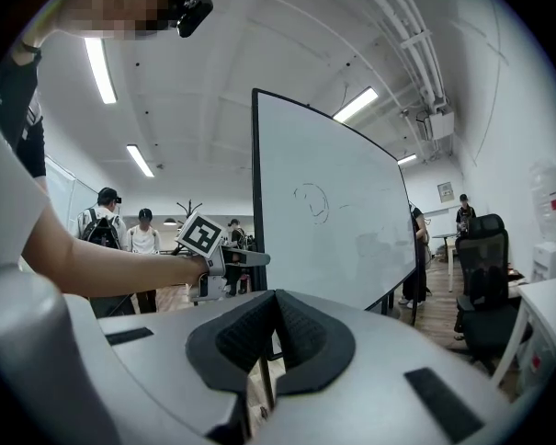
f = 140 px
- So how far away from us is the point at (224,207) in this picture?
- 490.3cm
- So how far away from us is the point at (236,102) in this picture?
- 219.2cm
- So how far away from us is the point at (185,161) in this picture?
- 359.1cm
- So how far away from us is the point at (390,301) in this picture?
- 148.6cm
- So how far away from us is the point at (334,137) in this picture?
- 53.4cm
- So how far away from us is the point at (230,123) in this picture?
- 269.7cm
